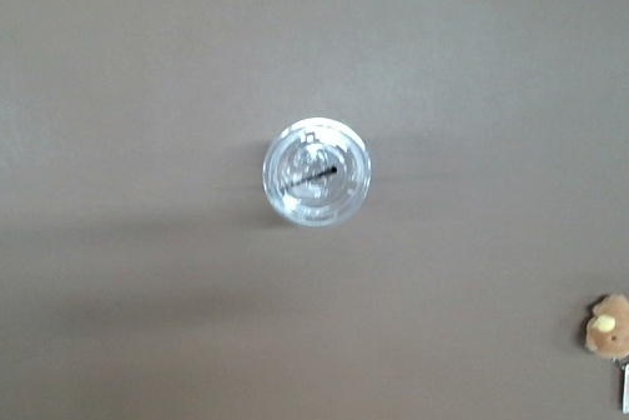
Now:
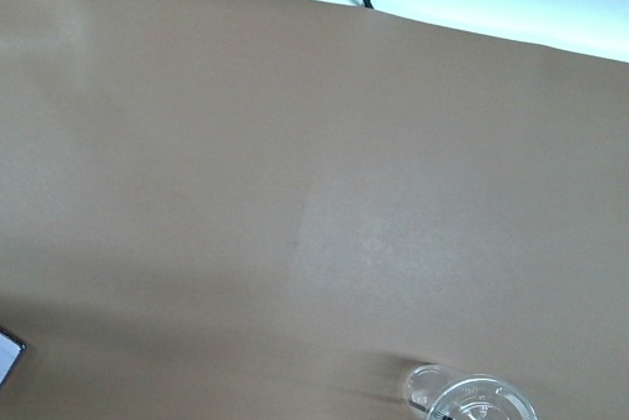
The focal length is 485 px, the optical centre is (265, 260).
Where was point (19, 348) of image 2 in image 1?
out of view
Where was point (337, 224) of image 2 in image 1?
[178, 27]
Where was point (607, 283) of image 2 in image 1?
[459, 16]
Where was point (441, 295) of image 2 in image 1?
[296, 73]
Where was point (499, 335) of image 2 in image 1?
[362, 98]
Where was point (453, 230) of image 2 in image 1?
[293, 2]
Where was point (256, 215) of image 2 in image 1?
[98, 40]
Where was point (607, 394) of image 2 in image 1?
[477, 130]
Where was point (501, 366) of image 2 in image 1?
[370, 129]
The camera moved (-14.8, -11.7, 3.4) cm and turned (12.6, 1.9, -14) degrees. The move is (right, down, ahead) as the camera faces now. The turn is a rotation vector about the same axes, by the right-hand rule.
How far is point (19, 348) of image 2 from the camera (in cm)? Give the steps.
Match in image 1: out of view, so can't triangulate
Estimated depth ≈ 54.9 cm
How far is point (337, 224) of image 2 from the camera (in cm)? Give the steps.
Match in image 1: (178, 27)
Lens distortion: small
Without the rotation = (178, 27) rotated by (-12.6, -1.9, 14) degrees = (211, 131)
Parallax in x = 211 − 337 = -126 px
Pixels from centre = 211 − 265 = -54 px
Depth = (focal length × move right − pixels from centre × move ahead) ÷ parallax = (485 × (-14.8) − (-54) × 3.4) ÷ (-126) = (-7178 − (-183.6)) ÷ (-126) = -6994.4 ÷ (-126) = 55.5 cm
